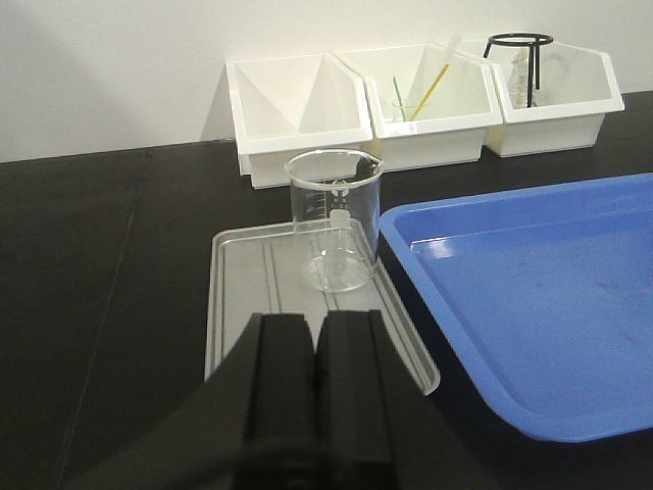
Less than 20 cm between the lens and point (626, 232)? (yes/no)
No.
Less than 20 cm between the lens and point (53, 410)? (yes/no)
No.
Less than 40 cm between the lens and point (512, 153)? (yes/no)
No.
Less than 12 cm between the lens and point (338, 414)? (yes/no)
Yes.
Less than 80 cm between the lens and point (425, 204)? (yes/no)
Yes.
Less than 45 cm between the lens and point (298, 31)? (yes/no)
No.
